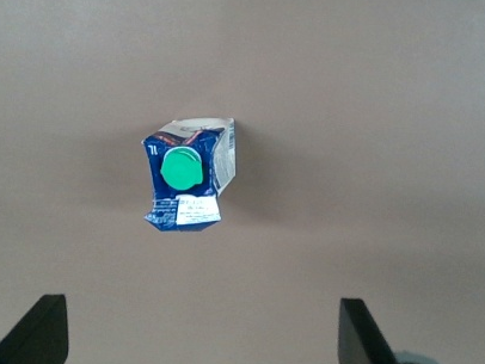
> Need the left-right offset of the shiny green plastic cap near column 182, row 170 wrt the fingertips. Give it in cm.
Left: 3.1 centimeters.
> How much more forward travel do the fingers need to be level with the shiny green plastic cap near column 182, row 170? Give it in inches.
About 8.0 inches.
